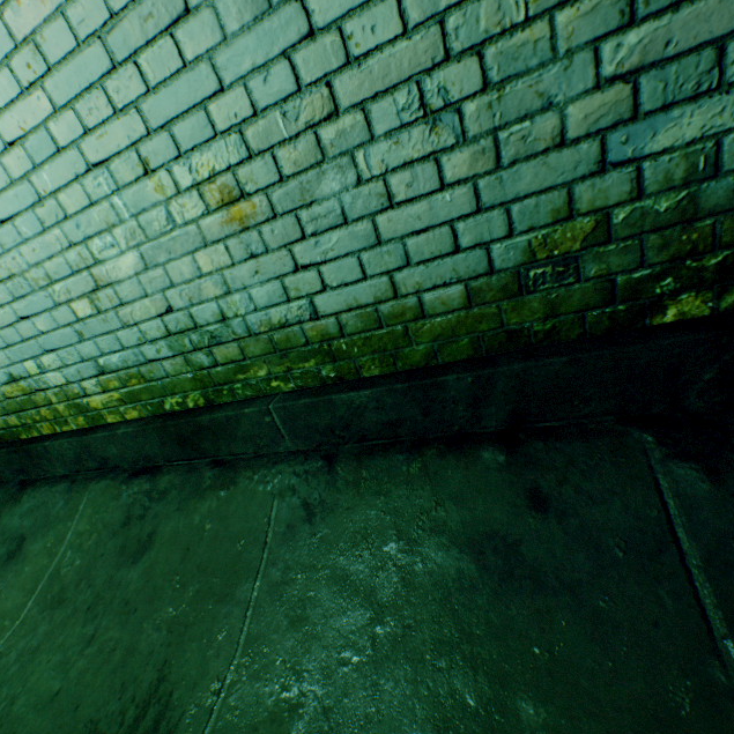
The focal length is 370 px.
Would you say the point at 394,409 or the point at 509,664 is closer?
the point at 509,664

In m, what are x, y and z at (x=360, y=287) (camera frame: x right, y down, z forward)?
(-0.02, -0.28, 1.28)

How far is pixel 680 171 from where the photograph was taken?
0.91 metres

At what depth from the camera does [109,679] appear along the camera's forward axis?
1.26 meters

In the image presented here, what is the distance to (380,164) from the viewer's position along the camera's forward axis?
1.08 meters

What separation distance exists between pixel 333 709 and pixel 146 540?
1118 millimetres

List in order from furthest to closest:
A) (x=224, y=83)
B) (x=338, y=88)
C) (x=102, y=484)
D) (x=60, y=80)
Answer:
(x=102, y=484)
(x=60, y=80)
(x=224, y=83)
(x=338, y=88)

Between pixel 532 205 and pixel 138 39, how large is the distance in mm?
1244

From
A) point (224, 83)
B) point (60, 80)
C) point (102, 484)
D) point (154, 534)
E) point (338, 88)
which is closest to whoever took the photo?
point (338, 88)

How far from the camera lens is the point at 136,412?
76.7 inches

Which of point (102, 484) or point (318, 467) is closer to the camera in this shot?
point (318, 467)

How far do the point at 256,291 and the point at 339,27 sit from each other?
2.69 ft

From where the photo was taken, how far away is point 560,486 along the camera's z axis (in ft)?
3.50

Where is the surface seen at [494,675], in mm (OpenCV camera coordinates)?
(306, 744, 889)

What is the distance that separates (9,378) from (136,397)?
892mm

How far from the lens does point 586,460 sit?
1.07 m

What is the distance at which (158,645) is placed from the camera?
4.24 ft

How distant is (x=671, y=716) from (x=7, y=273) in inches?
107

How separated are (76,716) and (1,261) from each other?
1.83m

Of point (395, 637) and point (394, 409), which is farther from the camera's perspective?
point (394, 409)

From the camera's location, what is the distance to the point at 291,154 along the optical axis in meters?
1.13

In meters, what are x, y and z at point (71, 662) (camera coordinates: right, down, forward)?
(-1.10, 1.10, 1.37)

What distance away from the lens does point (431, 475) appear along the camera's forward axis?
1241 millimetres
